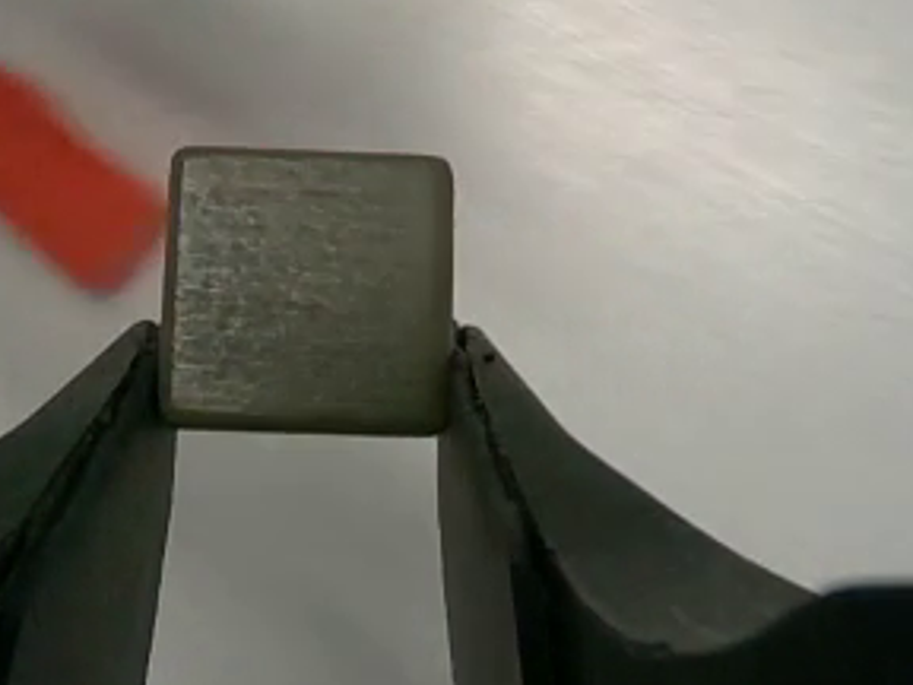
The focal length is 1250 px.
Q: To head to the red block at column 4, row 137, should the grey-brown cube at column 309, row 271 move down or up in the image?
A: up
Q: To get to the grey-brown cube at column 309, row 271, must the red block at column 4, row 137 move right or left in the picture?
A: right
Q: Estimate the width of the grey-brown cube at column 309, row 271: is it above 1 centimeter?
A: yes
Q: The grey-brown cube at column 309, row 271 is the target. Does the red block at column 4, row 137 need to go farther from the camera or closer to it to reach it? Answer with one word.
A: closer
